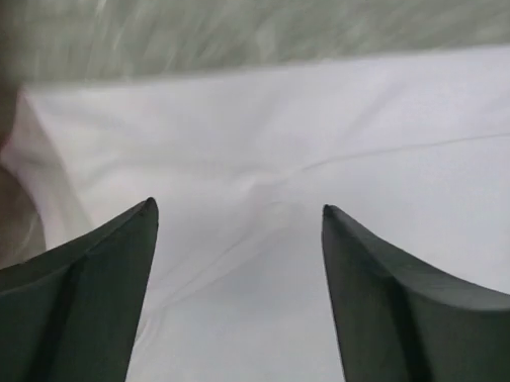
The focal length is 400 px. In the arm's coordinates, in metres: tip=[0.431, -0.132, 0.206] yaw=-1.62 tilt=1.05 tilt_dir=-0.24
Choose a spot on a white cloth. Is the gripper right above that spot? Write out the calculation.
White cloth: pixel (441, 148)
Where the gripper would land: (177, 215)
Offset right in the picture ≈ 0.269 m
Offset up in the picture ≈ 0.073 m
Picture right, in the arm's axes = (cos(yaw), sin(yaw)) = (cos(-1.62), sin(-1.62)) = (-0.049, -0.999)
Picture up, in the arm's axes = (-sin(yaw), cos(yaw)) = (0.999, -0.049)
Move = offset right · picture right + offset up · picture up = 0.269 · (-0.049, -0.999) + 0.073 · (0.999, -0.049) = (0.060, -0.272) m
Goal = tip + move = (0.431, -0.132) + (0.060, -0.272) = (0.491, -0.404) m
Distance to move = √(0.060² + (-0.272)²) = 0.279 m
Lined up (within 0.02 m)? 0.279 ≥ 0.02, so no
